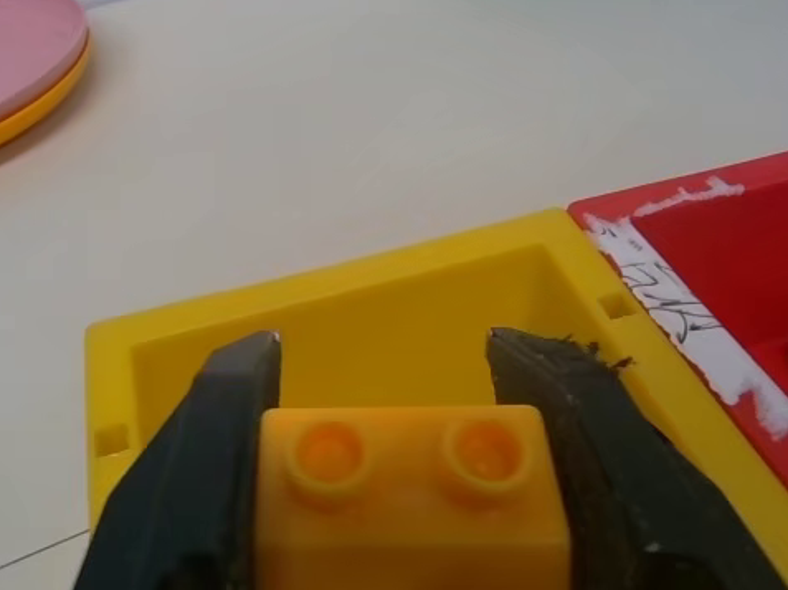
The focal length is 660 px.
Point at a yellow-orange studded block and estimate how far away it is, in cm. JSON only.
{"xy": [415, 539], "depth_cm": 6.6}
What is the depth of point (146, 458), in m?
0.07
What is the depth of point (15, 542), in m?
0.20
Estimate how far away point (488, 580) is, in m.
0.07
